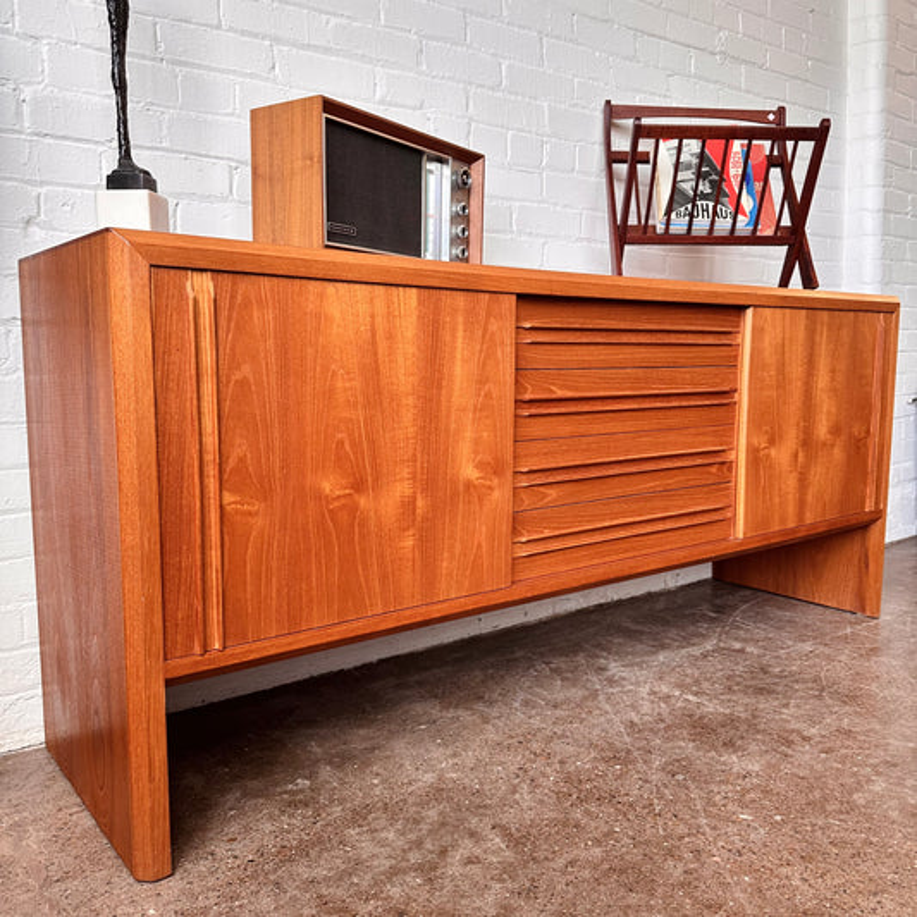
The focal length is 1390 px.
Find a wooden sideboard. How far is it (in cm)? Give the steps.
Position in the image: (406, 465)
Edges: (35, 513), (888, 396)
Size in the image = √((888 − 35)² + (513 − 396)²) = 861 px
Actual size ≈ 140.1 cm
Depth = focal length × actual size / size in the image = 1390 × 140.1 / 861 = 226.2 cm
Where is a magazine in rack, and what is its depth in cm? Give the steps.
Position in the image: (713, 188)
Edges: (656, 178), (773, 200)
Size in the image = √((773 − 656)² + (200 − 178)²) = 119 px
Actual size ≈ 26.4 cm
Depth = focal length × actual size / size in the image = 1390 × 26.4 / 119 = 308.4 cm
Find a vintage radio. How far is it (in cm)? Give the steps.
Position in the image: (362, 183)
Edges: (252, 155), (480, 215)
Size in the image = √((480 − 252)² + (215 − 155)²) = 236 px
Actual size ≈ 41.3 cm
Depth = focal length × actual size / size in the image = 1390 × 41.3 / 236 = 243.2 cm
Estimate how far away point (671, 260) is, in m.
3.556
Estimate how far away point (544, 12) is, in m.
3.166
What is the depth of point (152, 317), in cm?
198.1
